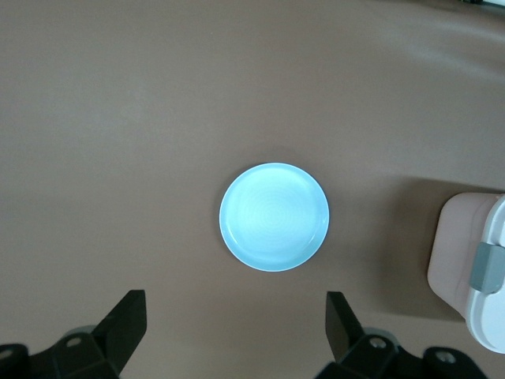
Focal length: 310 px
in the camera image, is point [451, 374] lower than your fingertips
yes

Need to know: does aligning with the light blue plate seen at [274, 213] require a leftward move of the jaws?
no

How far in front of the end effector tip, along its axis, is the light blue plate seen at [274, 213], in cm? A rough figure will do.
37 centimetres

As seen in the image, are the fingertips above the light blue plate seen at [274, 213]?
no

